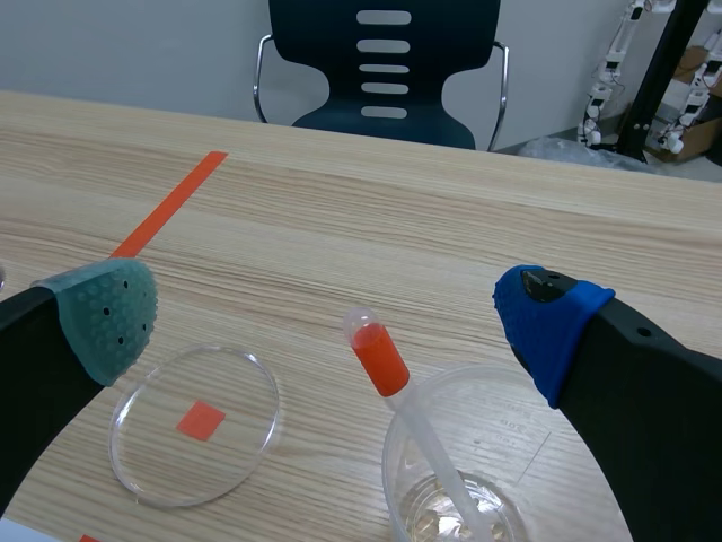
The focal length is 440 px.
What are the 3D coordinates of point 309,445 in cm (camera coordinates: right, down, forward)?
(-3.2, 9.6, 24.0)

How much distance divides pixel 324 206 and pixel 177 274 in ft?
0.418

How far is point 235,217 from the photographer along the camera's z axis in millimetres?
367

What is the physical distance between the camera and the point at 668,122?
4.569 feet

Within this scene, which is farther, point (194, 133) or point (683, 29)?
point (683, 29)

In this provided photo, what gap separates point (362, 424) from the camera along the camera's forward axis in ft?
0.811

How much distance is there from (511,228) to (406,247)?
0.085 metres

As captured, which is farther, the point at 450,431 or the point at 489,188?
the point at 489,188

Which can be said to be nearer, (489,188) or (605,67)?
(489,188)

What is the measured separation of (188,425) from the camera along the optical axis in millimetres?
249

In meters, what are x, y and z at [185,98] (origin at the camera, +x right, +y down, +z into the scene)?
(-0.417, -0.387, 0.998)

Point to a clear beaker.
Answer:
(397, 480)

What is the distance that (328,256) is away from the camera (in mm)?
332

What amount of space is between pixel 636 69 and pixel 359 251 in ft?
4.683

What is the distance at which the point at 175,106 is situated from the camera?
39.70 inches

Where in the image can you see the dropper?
(380, 357)

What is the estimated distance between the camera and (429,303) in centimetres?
30.0

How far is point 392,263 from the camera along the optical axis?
32.5 cm

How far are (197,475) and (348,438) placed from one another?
81 millimetres
